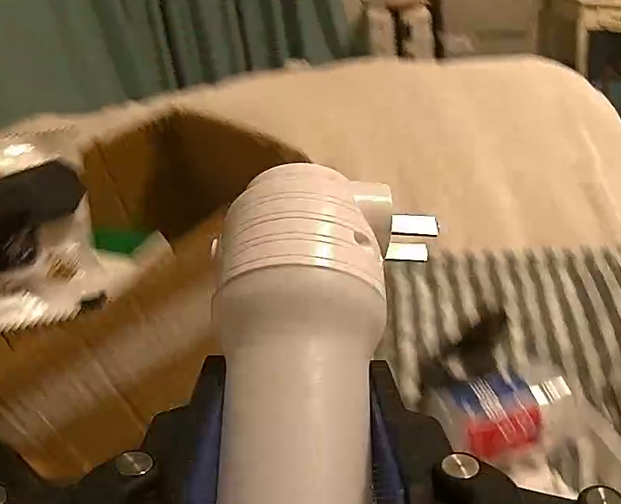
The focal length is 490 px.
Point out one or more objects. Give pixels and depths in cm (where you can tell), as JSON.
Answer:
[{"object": "red-labelled clear bottle", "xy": [504, 412]}, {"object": "open cardboard box", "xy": [155, 317], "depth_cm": 27.2}]

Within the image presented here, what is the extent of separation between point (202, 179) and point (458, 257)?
255 millimetres

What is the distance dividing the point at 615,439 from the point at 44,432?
1.162 feet

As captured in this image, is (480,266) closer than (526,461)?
No

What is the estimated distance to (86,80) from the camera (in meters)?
1.81

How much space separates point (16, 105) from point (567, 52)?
219.0cm

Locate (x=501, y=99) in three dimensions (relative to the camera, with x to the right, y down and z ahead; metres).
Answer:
(0.267, -0.211, 0.622)

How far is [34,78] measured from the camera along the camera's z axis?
146.6 centimetres

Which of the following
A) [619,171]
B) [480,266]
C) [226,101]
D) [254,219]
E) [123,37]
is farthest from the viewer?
[123,37]

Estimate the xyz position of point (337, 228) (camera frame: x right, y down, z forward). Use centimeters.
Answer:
(0.6, -0.5, 11.3)

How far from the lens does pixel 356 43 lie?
2.23 metres

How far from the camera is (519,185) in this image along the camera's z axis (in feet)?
1.64

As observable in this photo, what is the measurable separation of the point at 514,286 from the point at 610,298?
85 mm

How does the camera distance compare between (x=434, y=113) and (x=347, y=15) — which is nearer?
(x=434, y=113)

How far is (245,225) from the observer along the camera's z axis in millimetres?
115

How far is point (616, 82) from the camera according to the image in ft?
5.70

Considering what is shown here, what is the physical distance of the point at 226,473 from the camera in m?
0.09

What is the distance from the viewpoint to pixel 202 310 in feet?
0.97
